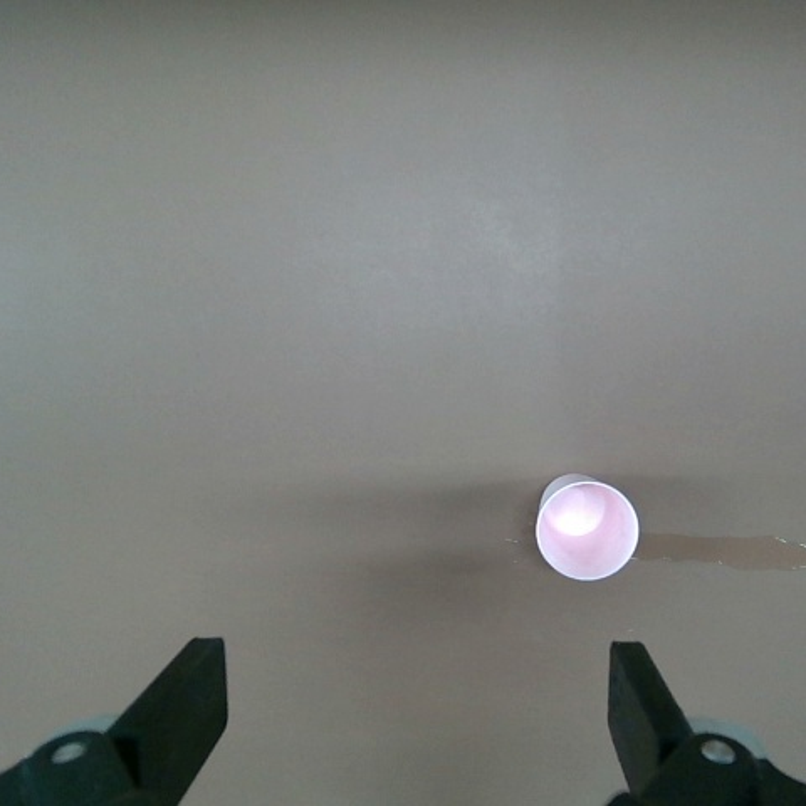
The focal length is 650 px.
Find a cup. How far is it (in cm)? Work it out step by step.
Location: (585, 524)
Edge pixels: (563, 574), (607, 485)
Span in pixels = √((607 - 563)² + (574 - 485)²) = 99 px
Real span ≈ 8.6 cm
Distance from the camera = focal length · real span / span in pixels = 650 · 8.6 / 99 = 56.5 cm
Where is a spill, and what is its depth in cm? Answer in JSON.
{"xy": [768, 553], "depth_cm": 56.9}
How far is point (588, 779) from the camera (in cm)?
59.6
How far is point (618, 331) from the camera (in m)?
0.554
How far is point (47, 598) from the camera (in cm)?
59.8
